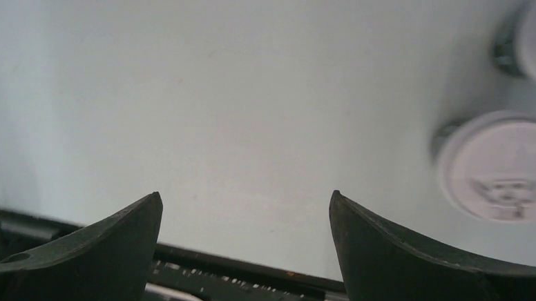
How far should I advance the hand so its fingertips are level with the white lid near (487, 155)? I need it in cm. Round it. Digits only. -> 6
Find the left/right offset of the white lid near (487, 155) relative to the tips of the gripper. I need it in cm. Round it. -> 18 right
